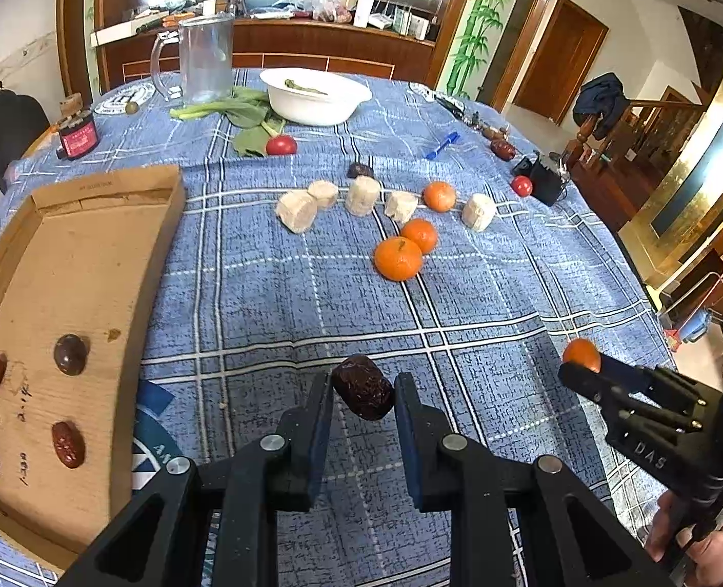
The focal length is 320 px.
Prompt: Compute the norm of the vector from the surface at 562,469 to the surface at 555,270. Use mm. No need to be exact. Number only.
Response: 304

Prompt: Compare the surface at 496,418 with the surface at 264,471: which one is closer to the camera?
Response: surface at 264,471

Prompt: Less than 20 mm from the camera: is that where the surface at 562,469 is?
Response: no

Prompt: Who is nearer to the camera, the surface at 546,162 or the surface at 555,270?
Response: surface at 555,270

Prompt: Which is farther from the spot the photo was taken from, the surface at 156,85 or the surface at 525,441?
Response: surface at 156,85

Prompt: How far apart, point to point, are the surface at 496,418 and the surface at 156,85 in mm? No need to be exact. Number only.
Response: 551

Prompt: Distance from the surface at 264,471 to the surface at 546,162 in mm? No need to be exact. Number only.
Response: 470

